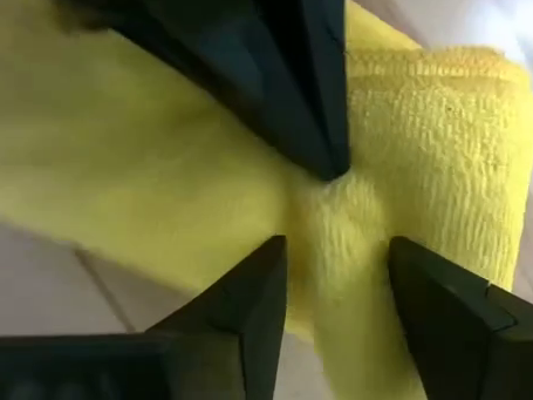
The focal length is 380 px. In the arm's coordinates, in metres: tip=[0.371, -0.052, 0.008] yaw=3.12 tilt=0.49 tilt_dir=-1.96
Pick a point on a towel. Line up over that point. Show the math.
Towel: pixel (337, 217)
Spot straight below the gripper: (351, 253)
Offset right in the image: about -0.004 m
Offset up in the image: about 0.011 m
Image right, in the arm's axes = (cos(yaw), sin(yaw)) = (cos(3.12), sin(3.12)) = (-1.000, 0.022)
Image up, in the arm's axes = (-sin(yaw), cos(yaw)) = (-0.022, -1.000)
Move = offset right * image right + offset up * image up = -0.004 * (-1.000, 0.022) + 0.011 * (-0.022, -1.000) = (0.004, -0.011) m
New position = tip + move = (0.371, -0.052) + (0.004, -0.011) = (0.375, -0.063) m
Length of the move = sqrt(0.004^2 + (-0.011)^2) = 0.012 m
Lined up to begin with (within 0.02 m)? 0.012 < 0.02, so yes
